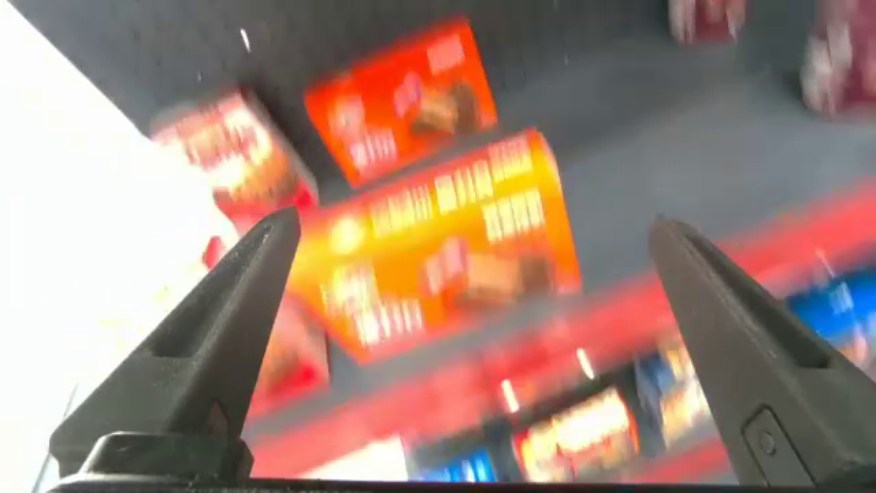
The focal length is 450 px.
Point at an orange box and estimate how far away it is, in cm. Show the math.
Location: (408, 100)
Edges: (324, 140), (482, 68)
Apparent size = sqrt((482 - 324)^2 + (140 - 68)^2) = 174 px
Actual size ≈ 16.1 cm
Depth = focal length * actual size / apparent size = 450 * 16.1 / 174 = 41.6 cm
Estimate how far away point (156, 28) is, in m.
0.351
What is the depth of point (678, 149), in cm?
34.9
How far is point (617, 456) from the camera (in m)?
0.569
